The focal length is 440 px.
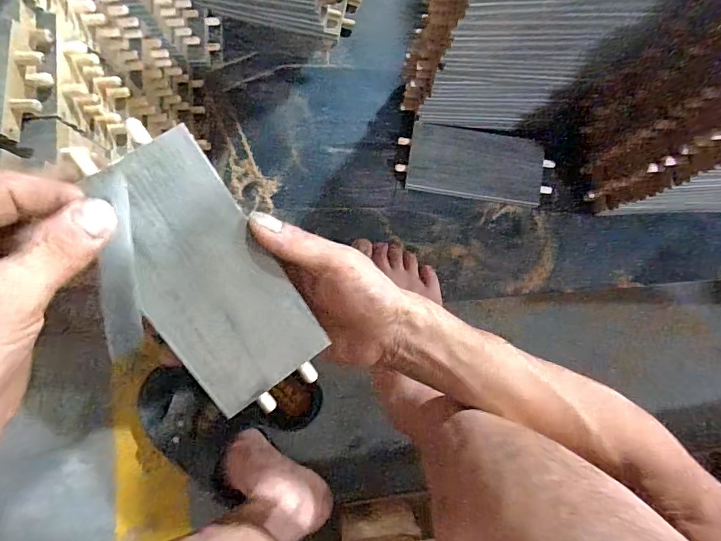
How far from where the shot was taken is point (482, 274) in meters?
0.51

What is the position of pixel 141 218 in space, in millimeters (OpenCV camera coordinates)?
(-118, -28, 235)

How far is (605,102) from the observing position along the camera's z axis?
457mm

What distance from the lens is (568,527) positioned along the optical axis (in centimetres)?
16.1

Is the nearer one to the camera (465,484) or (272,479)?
(465,484)

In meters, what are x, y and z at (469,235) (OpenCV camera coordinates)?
(0.127, -0.041, 0.517)

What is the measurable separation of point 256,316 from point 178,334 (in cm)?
4.4

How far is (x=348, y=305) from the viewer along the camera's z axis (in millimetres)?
272

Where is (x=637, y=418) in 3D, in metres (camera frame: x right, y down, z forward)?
(0.190, 0.101, 0.304)

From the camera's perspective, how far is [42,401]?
22.78 inches

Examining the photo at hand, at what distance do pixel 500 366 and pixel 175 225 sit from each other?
226 mm

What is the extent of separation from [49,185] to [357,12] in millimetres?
446

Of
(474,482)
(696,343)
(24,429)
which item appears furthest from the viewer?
(696,343)

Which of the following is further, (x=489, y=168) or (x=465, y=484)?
(x=489, y=168)

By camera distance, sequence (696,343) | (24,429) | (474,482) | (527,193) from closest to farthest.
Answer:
(474,482)
(527,193)
(24,429)
(696,343)

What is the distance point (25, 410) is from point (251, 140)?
45.9 centimetres

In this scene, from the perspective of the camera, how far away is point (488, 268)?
1.686 feet

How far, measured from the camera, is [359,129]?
515 millimetres

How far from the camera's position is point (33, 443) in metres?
0.58

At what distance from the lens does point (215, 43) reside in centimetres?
51.8

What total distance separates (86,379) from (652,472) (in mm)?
640

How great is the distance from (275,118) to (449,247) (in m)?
0.26

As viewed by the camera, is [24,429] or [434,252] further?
[24,429]
